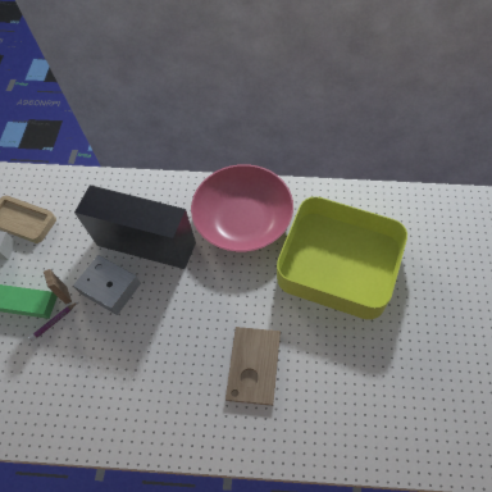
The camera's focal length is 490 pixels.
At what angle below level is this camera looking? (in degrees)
62

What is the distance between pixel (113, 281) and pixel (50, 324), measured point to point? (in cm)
11.8

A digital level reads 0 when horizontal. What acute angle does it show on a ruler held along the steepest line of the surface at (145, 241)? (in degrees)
90

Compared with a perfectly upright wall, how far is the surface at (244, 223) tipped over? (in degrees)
90

